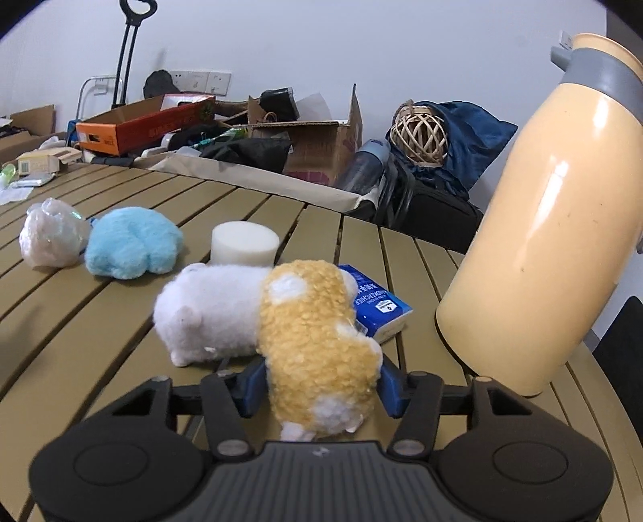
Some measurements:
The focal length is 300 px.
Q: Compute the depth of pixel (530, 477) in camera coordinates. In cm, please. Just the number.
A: 3.9
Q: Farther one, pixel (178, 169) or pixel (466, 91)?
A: pixel (466, 91)
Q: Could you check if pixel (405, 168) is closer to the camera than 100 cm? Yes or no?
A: Yes
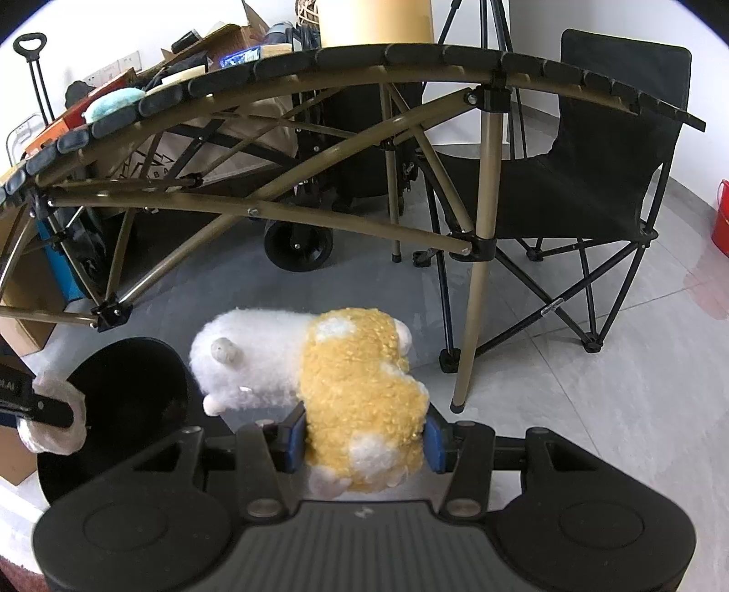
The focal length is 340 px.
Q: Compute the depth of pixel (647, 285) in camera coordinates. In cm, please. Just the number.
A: 69.6
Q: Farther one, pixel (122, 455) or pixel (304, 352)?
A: pixel (122, 455)
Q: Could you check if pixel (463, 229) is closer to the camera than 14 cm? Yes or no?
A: No
